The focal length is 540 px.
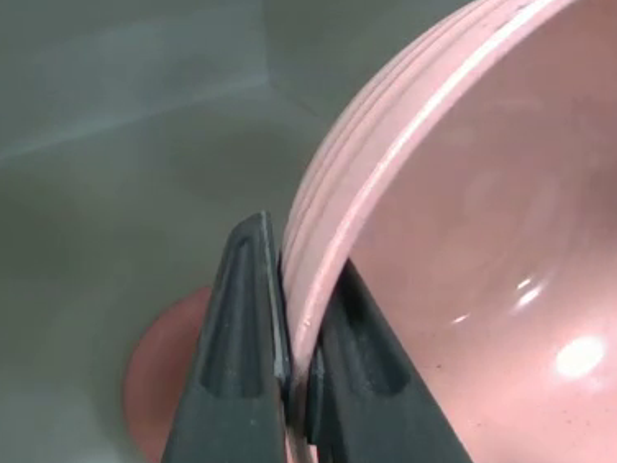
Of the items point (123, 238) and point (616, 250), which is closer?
point (616, 250)

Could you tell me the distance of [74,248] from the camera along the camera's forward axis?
42.8cm

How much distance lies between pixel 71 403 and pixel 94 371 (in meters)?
0.026

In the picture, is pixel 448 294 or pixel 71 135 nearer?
pixel 448 294

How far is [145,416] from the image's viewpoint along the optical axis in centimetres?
29.6

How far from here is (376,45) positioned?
19.76 inches

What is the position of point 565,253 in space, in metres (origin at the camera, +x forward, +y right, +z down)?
(0.171, 0.076, 0.007)

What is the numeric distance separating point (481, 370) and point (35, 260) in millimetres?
368

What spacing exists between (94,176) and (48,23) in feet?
0.621

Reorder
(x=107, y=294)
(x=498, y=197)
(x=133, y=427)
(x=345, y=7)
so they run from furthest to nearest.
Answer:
(x=345, y=7)
(x=107, y=294)
(x=133, y=427)
(x=498, y=197)

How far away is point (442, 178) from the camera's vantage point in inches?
5.70

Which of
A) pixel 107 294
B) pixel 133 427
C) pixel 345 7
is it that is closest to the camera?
pixel 133 427

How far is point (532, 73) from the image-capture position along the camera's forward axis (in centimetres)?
13.5

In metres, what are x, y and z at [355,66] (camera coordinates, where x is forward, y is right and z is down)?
(0.543, 0.044, -0.160)

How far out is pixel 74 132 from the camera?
57.6cm

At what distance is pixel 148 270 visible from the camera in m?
0.415

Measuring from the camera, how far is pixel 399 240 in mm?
146

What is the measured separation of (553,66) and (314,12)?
481mm

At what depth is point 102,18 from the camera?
591 mm

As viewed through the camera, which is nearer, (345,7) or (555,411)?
(555,411)

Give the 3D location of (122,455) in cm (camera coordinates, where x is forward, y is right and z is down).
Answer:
(28.9, -10.6, 12.7)

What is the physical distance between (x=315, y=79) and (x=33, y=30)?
0.309 meters
